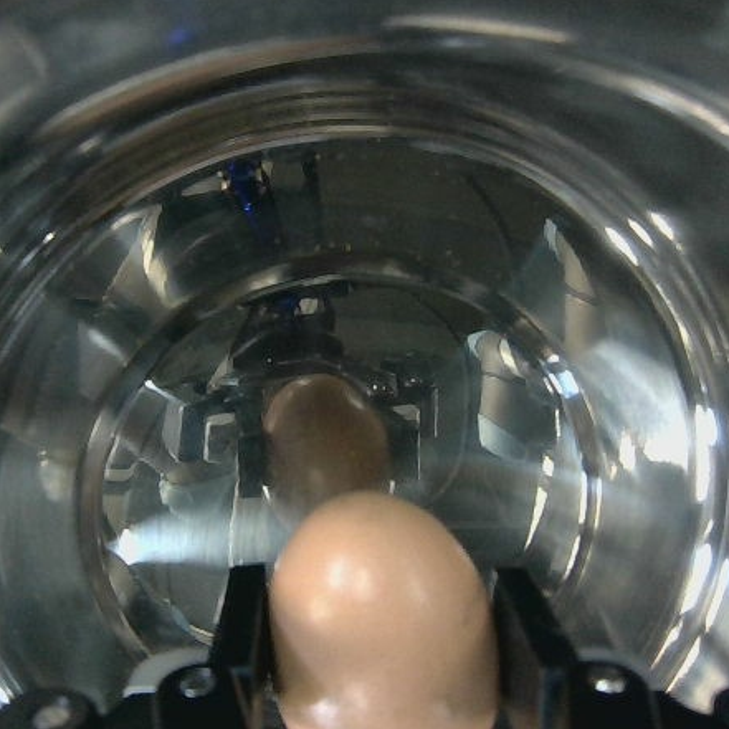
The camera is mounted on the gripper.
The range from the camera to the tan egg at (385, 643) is 127 mm.
